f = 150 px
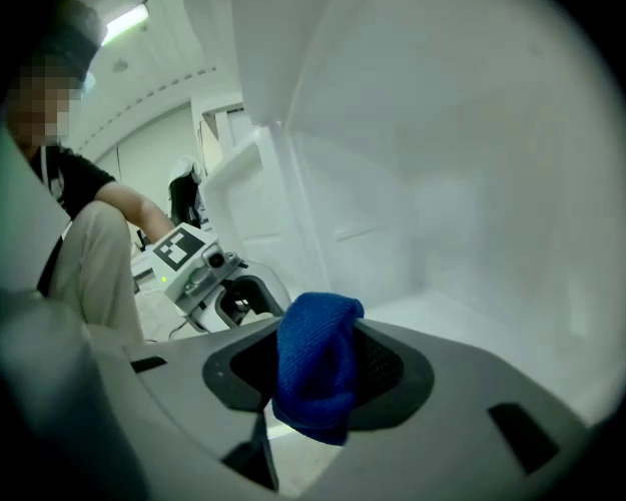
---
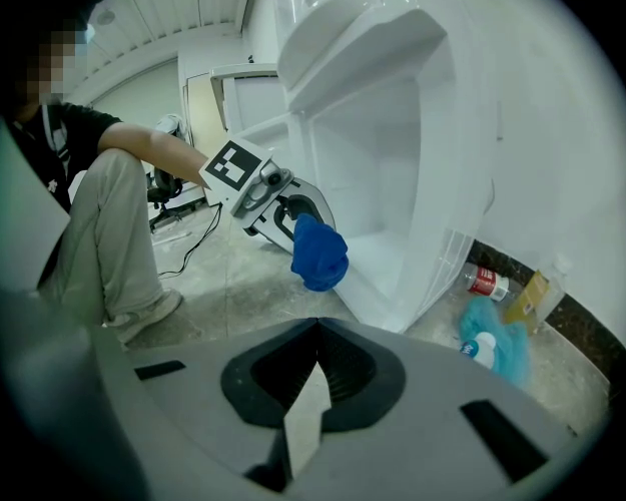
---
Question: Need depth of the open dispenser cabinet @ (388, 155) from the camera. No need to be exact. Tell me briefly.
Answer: Around 30 centimetres.

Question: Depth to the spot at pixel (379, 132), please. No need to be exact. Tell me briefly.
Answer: 28 centimetres.

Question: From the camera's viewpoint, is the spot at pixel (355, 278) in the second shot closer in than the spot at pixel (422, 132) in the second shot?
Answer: no

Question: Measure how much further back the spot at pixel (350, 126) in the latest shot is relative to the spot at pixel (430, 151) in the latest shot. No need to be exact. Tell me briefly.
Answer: The gap is 17 centimetres.

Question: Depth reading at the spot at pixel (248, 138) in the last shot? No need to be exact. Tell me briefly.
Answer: Roughly 32 centimetres.

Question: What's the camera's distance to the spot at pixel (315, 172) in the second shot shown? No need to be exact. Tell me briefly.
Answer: 31 centimetres from the camera.

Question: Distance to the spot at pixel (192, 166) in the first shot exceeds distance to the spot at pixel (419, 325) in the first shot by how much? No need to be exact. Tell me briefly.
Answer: My estimate is 106 centimetres.

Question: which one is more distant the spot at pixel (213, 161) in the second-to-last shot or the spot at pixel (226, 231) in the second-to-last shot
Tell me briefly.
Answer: Farther: the spot at pixel (213, 161) in the second-to-last shot

